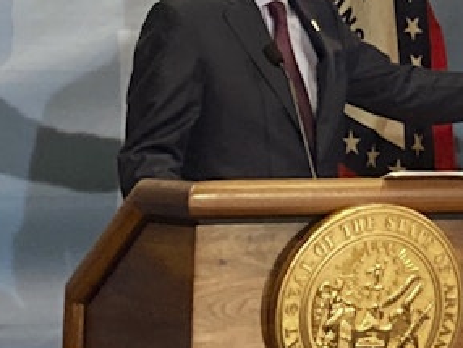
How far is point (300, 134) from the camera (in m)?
3.18
